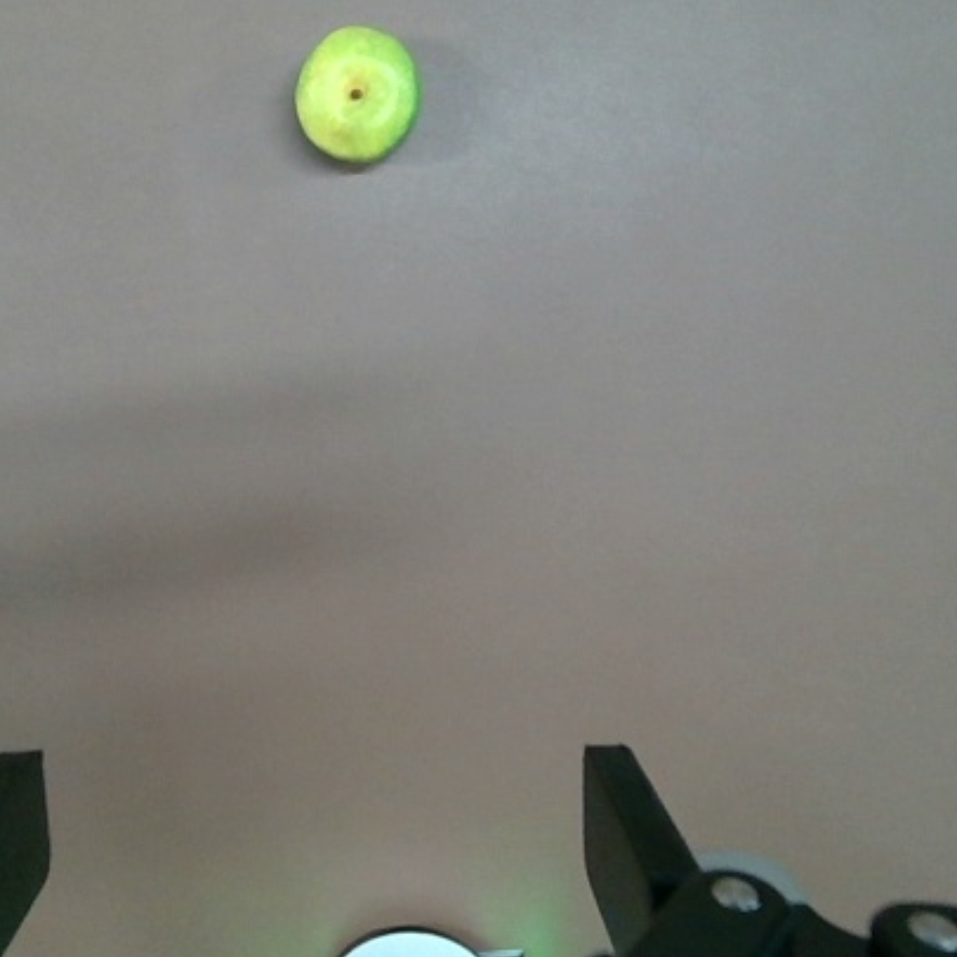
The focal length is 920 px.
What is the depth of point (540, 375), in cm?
64.2
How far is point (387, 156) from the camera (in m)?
0.614
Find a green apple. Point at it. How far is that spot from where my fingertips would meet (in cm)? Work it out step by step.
Where the fingertips would meet: pixel (315, 764), depth ≈ 16.4 cm
Green apple: pixel (357, 86), depth ≈ 54.5 cm
Forward = object depth - fingertip depth = 54.5 - 16.4 = 38.1 cm
Right of the fingertips ≈ 0.0 cm
Down from the fingertips ≈ -26.7 cm
Distance = √(forward² + right² + down²) = √(38.1² + 0.0² + (-26.7)²) = 46.5 cm
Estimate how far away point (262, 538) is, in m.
0.671
